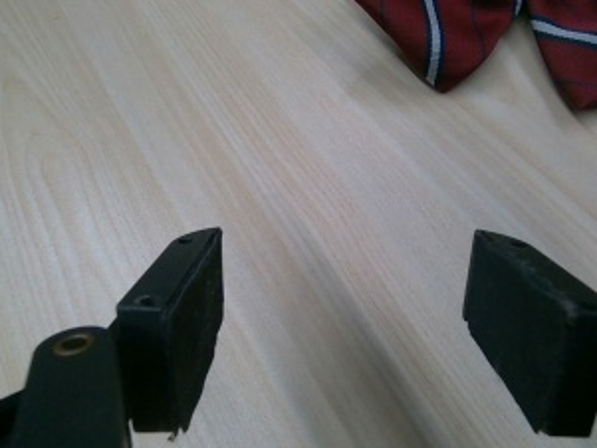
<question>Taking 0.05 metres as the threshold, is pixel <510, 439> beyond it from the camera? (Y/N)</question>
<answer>Y.</answer>
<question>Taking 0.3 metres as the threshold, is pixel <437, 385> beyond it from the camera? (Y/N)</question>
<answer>N.</answer>
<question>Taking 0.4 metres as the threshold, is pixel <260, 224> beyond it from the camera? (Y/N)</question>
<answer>N.</answer>
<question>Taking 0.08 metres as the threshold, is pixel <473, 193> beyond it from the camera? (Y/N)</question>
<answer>Y.</answer>
